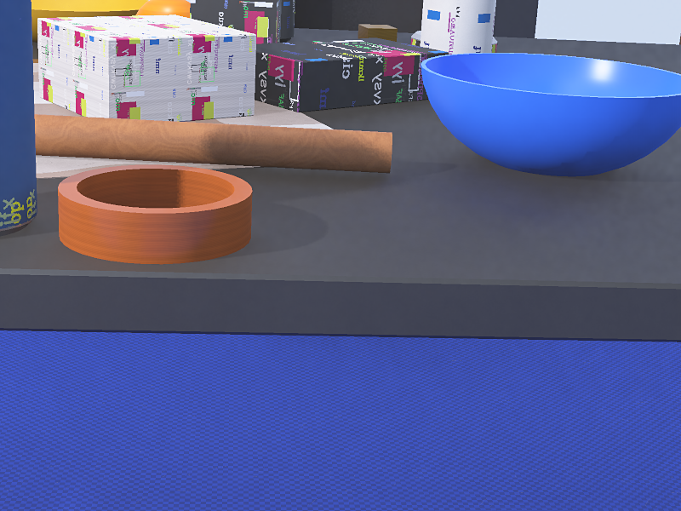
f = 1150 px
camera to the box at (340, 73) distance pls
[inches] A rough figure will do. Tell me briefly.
Roughly 36 inches from the viewpoint.

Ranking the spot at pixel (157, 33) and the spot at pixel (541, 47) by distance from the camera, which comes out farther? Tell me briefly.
The spot at pixel (541, 47), by depth.

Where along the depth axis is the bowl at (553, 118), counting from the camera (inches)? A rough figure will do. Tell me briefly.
About 27 inches.

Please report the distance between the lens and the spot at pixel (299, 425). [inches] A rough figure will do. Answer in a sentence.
It's 81 inches away.

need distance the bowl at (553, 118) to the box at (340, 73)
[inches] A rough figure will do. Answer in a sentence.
It comes to 11 inches.

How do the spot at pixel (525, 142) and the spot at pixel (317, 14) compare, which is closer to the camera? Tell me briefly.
Going with the spot at pixel (525, 142).

